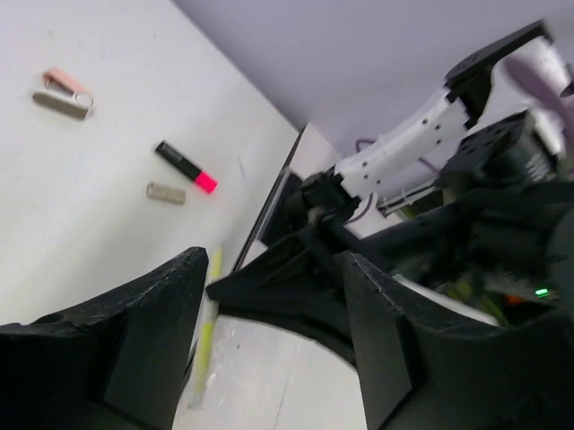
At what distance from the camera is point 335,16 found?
2.221ft

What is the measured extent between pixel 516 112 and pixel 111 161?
0.46 meters

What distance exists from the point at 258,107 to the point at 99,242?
0.46m

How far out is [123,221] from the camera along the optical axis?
44.8 centimetres

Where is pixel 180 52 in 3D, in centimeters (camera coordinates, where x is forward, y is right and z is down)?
(65.2, -19.8, -30.9)

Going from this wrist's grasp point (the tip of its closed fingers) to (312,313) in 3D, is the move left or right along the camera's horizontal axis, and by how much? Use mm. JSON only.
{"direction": "right", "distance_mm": 22}

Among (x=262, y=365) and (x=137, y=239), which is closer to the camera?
(x=137, y=239)

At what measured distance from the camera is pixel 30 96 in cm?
43.0

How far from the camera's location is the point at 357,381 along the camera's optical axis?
0.62 meters

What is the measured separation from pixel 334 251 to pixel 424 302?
149mm

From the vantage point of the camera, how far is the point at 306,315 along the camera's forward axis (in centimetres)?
22.6

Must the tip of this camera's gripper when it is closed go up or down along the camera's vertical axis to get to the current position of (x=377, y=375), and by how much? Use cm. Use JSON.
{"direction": "down", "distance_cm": 2.5}

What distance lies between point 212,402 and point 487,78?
0.52 meters

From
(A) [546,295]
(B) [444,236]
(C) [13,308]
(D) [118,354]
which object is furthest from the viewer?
(C) [13,308]

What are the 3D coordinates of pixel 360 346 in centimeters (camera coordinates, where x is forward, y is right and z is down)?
(11.3, 2.4, 4.1)

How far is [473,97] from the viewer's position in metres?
0.45

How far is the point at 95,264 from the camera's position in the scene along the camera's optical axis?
1.327 ft

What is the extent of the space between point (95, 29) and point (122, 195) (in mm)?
286

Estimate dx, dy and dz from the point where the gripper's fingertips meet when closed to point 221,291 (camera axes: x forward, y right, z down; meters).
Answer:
(0.094, -0.039, 0.034)

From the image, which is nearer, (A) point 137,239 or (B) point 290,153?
(A) point 137,239

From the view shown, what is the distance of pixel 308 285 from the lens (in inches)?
9.15

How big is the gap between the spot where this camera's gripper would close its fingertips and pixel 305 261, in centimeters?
9.7

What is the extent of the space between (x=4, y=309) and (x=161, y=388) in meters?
0.33

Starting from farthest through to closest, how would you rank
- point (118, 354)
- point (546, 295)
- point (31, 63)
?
point (31, 63) → point (546, 295) → point (118, 354)

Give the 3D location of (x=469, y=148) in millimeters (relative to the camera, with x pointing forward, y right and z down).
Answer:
(280, 146, -56)

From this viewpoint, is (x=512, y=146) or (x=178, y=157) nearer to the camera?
(x=512, y=146)

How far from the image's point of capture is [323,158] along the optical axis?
83.5 centimetres
